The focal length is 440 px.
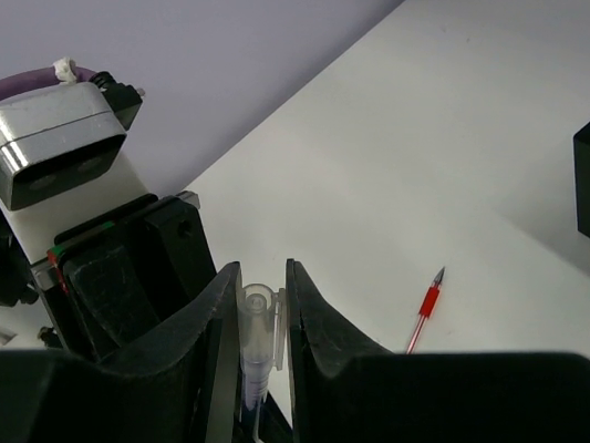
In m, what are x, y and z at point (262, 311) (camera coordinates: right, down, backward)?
(-0.009, 0.026, -0.127)

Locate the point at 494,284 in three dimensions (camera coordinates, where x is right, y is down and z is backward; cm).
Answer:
(18.2, 5.7, -40.6)

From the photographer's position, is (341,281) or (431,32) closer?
(341,281)

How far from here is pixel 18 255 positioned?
0.805ft

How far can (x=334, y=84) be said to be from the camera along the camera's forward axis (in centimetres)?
69.0

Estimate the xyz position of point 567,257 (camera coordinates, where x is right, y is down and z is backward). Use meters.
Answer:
(0.239, 0.032, -0.389)

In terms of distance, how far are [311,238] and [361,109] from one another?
0.707 feet

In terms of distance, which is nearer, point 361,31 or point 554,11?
point 554,11

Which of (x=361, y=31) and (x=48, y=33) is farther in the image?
(x=361, y=31)

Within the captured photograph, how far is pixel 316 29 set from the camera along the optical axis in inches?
28.07

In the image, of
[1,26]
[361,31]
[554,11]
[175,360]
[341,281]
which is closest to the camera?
[175,360]

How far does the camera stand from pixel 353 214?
52.8cm

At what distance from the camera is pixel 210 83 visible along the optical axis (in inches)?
26.99

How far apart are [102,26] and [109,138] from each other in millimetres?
520

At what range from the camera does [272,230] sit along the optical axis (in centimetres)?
57.7

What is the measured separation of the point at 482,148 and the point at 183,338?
0.482 meters

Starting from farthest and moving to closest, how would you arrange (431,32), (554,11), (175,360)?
(431,32) > (554,11) > (175,360)

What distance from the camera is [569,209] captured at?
410mm

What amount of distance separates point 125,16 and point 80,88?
51.1cm

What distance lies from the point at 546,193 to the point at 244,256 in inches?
13.83

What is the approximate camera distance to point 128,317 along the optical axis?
0.559ft

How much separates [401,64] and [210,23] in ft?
0.938

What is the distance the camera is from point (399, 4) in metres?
0.753
